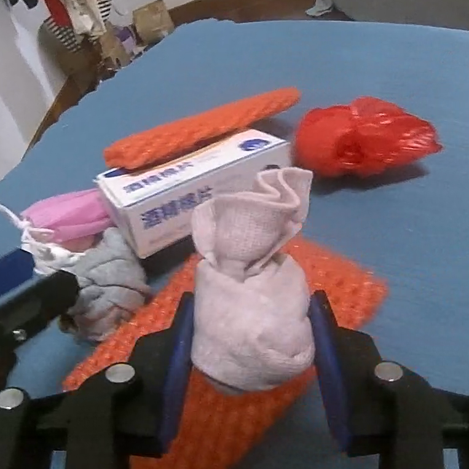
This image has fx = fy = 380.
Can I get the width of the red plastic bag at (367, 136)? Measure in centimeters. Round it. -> 4 centimeters.
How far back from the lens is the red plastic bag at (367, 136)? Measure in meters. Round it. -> 0.20 meters.
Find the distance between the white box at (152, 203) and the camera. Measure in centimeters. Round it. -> 18 centimeters.
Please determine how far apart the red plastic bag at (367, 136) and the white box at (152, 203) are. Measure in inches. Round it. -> 5 inches.
